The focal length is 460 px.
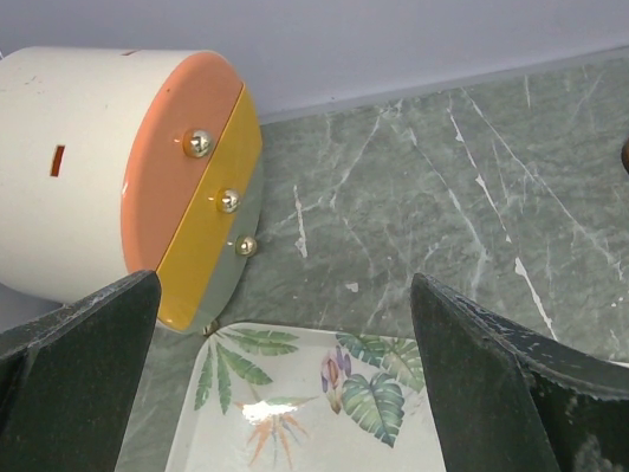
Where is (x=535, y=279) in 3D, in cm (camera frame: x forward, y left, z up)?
(48.8, -23.0, -4.6)

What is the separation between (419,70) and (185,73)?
0.41 m

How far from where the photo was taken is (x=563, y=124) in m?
0.60

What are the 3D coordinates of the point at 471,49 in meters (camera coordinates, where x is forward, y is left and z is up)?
(0.633, -0.215, 0.256)

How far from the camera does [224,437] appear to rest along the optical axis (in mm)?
426

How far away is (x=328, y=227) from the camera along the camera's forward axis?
1.787 ft

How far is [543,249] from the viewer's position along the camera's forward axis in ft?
1.66

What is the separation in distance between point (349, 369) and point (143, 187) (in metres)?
0.26

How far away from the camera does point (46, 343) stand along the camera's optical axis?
8.7 centimetres

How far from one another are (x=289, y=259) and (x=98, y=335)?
41.9 cm

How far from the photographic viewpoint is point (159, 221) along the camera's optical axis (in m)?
0.32

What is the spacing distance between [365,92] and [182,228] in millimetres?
401

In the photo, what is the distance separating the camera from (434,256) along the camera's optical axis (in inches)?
20.20

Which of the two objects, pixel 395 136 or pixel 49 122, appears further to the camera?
pixel 395 136

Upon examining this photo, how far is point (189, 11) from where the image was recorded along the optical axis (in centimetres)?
52.3

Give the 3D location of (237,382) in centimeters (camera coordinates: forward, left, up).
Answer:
(45.2, 7.6, -14.3)

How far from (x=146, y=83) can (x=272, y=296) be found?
26.3cm

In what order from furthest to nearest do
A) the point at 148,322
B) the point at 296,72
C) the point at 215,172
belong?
the point at 296,72
the point at 215,172
the point at 148,322

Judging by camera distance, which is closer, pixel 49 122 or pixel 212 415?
pixel 49 122

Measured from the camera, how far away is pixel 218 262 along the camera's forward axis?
423mm

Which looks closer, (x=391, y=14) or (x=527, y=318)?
(x=527, y=318)

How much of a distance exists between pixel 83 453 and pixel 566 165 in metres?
0.60

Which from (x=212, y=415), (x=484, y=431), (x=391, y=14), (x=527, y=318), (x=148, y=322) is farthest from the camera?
(x=391, y=14)
